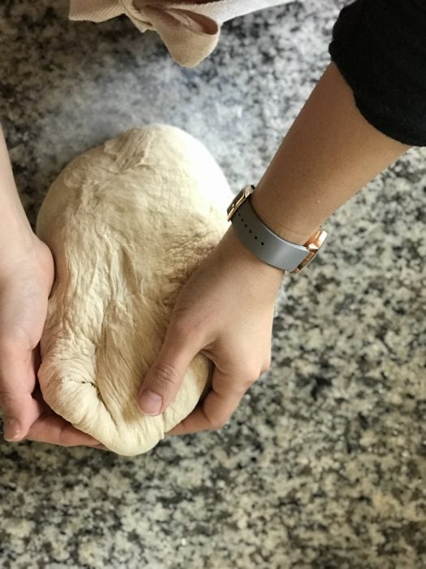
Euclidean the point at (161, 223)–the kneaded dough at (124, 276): 49 millimetres
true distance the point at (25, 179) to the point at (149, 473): 274 millimetres
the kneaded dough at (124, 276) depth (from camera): 744 millimetres
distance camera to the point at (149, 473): 821 millimetres
